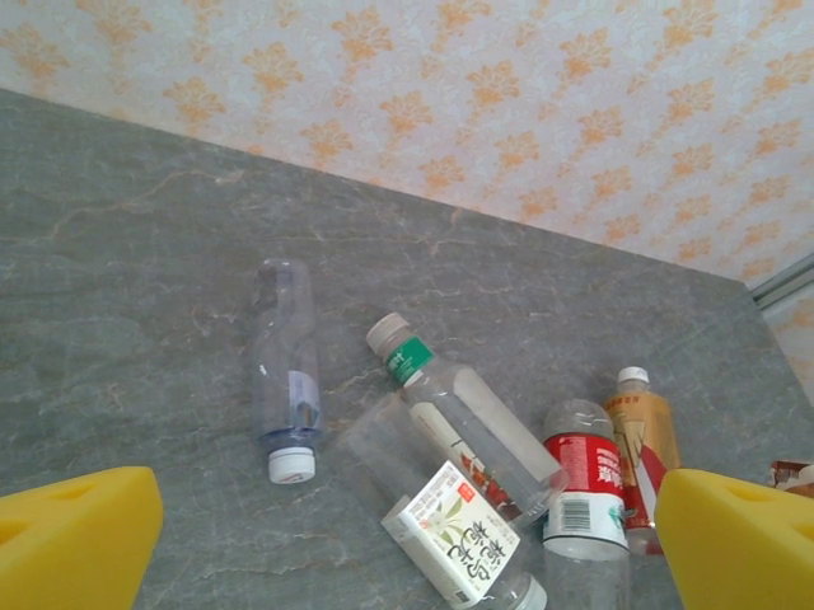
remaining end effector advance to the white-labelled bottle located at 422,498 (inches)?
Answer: 7.7 inches
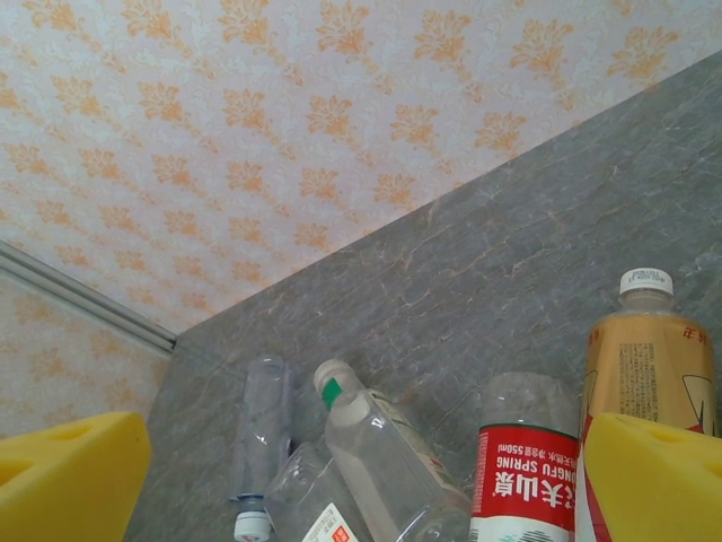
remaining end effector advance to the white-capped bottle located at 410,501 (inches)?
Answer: 4.7 inches
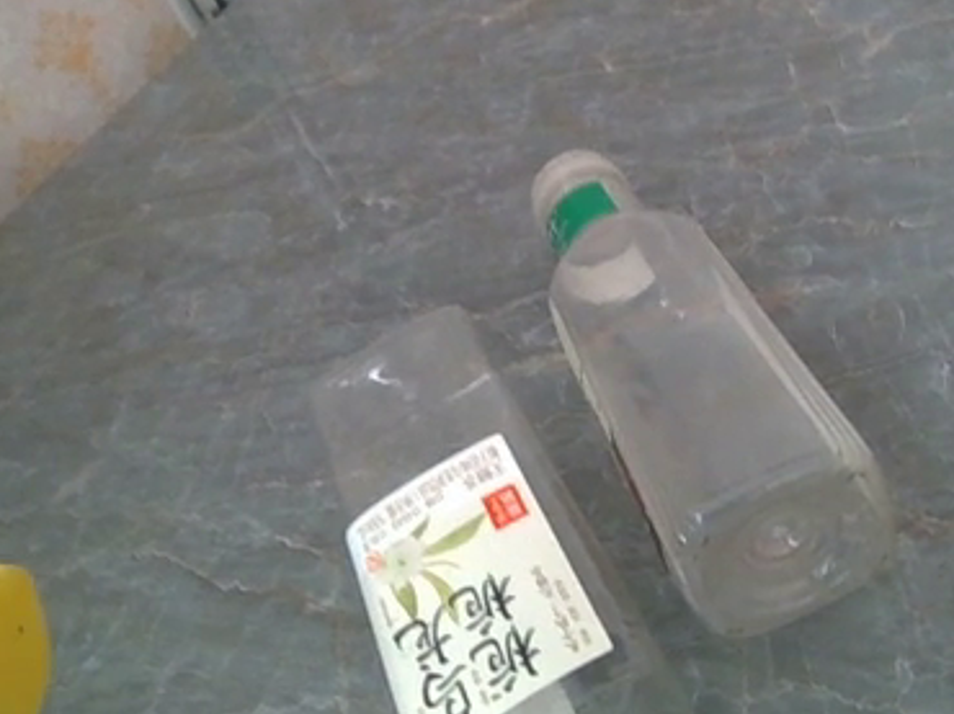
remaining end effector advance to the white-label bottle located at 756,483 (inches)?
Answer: 5.1 inches
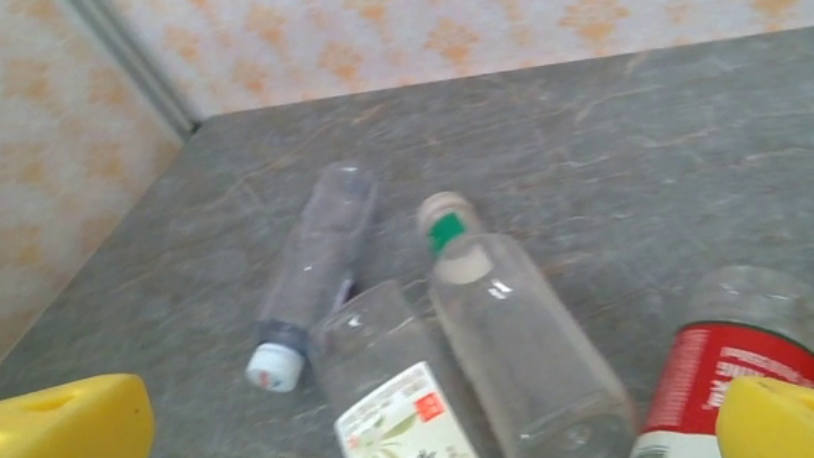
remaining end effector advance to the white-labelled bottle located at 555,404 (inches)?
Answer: 4.3 inches
